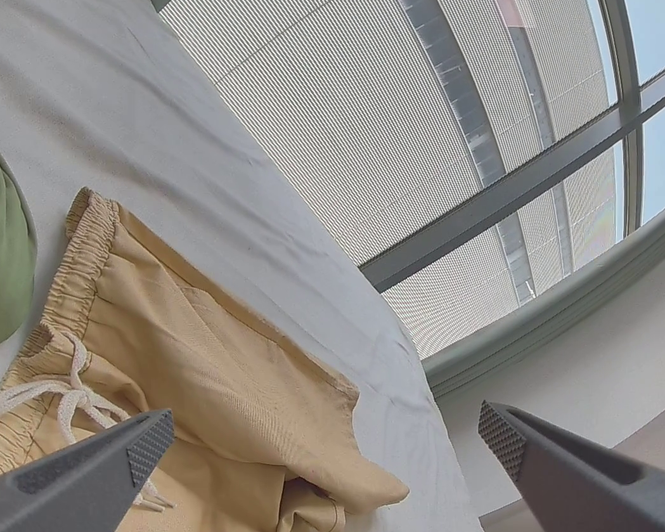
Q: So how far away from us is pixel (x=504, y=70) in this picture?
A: around 112 cm
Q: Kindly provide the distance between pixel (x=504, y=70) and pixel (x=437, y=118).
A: around 36 cm
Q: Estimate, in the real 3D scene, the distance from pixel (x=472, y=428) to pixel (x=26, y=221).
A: around 226 cm
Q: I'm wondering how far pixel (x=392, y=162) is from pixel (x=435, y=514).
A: around 118 cm
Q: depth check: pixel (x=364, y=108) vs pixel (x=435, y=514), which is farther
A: pixel (x=364, y=108)
